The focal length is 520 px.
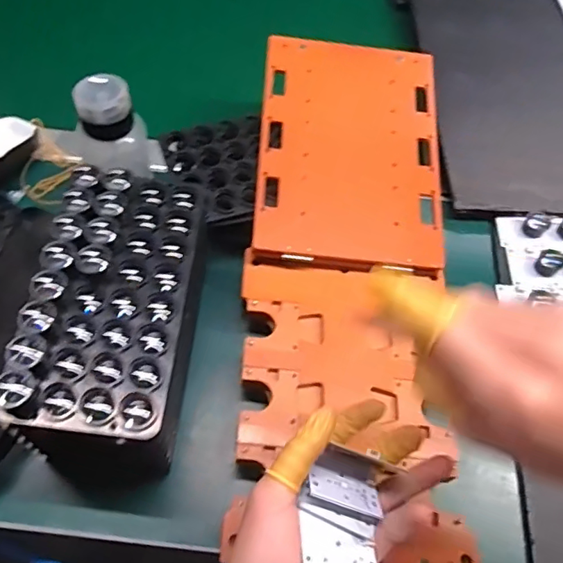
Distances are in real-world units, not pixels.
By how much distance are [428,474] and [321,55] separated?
1.318ft

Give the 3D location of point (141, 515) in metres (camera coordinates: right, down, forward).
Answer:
(-0.105, 0.176, 0.371)

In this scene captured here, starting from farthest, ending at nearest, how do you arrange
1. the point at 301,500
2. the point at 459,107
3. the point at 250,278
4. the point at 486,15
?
the point at 486,15 → the point at 459,107 → the point at 250,278 → the point at 301,500

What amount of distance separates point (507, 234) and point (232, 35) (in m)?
0.517

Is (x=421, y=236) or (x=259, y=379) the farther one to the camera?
(x=421, y=236)

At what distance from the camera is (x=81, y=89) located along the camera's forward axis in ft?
1.384

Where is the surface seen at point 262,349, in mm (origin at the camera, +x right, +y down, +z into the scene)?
(-16, 54, 406)

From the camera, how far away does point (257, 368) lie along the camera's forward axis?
39.7 cm

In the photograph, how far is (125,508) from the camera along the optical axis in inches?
14.62

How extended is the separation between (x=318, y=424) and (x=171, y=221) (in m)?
0.185

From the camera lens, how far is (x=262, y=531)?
251 millimetres

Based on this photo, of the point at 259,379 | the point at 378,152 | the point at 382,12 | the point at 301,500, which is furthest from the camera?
the point at 382,12

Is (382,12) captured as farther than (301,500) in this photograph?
Yes

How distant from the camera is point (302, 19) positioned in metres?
0.804

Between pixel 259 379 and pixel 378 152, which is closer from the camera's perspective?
pixel 259 379

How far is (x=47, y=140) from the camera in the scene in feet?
1.717

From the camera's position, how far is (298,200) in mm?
454

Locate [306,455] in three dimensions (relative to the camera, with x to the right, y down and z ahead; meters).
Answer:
(0.013, 0.092, 0.272)

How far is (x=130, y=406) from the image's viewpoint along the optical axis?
30.1 cm

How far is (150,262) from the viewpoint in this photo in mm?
355

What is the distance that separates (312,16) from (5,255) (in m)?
0.596

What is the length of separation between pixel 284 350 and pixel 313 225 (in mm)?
112

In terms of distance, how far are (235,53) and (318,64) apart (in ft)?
1.123
